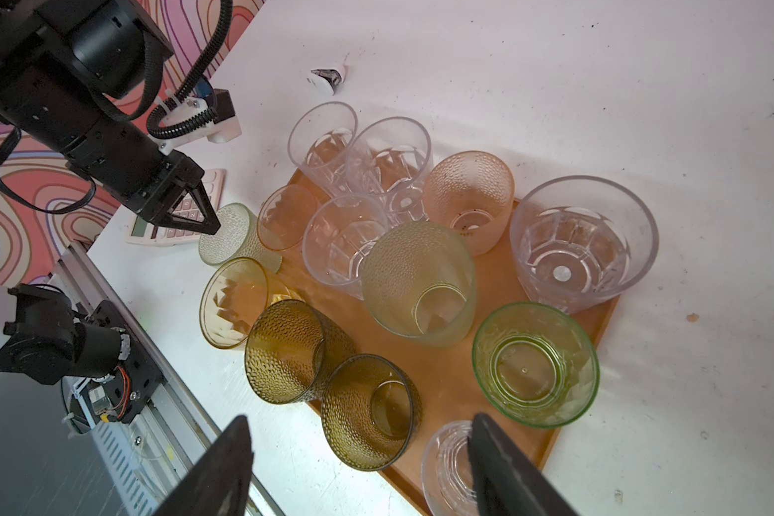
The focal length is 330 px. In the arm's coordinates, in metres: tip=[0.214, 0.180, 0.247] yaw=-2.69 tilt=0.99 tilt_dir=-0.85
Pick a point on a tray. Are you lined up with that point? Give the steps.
Tray: pixel (438, 369)
Going straight down, the gripper lands at: (441, 426)
Error right in the picture ≈ -0.006 m
Error up in the picture ≈ 0.044 m
Picture right, in the arm's axes = (cos(yaw), sin(yaw)) = (cos(-2.69), sin(-2.69)) = (-0.900, -0.436)
Picture up, in the arm's axes = (-sin(yaw), cos(yaw)) = (0.436, -0.900)
Move = error right · picture right + error up · picture up = -0.006 · (-0.900, -0.436) + 0.044 · (0.436, -0.900) = (0.025, -0.037) m
Target = tip + move = (0.214, 0.180) + (0.025, -0.037) = (0.239, 0.143) m
Distance to move = √(0.025² + (-0.037)²) = 0.045 m
Lined up (within 0.02 m)? 0.045 ≥ 0.02, so no
